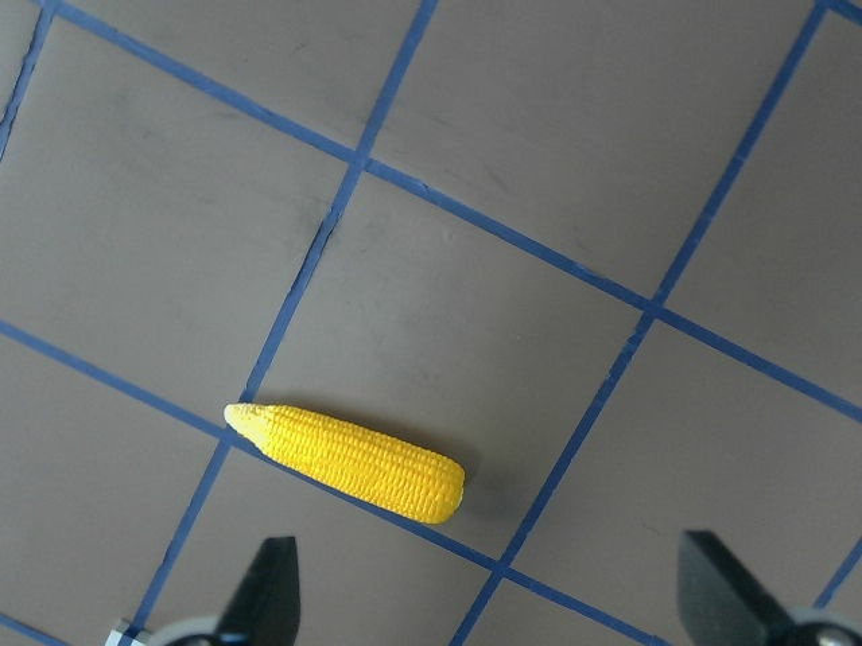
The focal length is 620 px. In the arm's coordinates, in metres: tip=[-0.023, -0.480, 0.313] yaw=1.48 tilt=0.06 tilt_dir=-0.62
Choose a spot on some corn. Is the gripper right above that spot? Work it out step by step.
Corn: at (406, 478)
Spot straight below the gripper: (463, 337)
Gap right in the image ≈ -0.042 m
Gap up in the image ≈ -0.094 m
Image right, in the arm's axes = (cos(yaw), sin(yaw)) = (cos(1.48), sin(1.48)) = (0.091, 0.996)
Image up, in the arm's axes = (-sin(yaw), cos(yaw)) = (-0.996, 0.091)
Move = gap right × image right + gap up × image up = -0.042 × (0.091, 0.996) + (-0.094) × (-0.996, 0.091) = (0.090, -0.050) m
Target = tip + move = (-0.023, -0.480) + (0.090, -0.050) = (0.067, -0.530) m
Distance to move = √(0.090² + (-0.050)²) = 0.103 m
Lined up (within 0.02 m)? 0.103 ≥ 0.02, so no
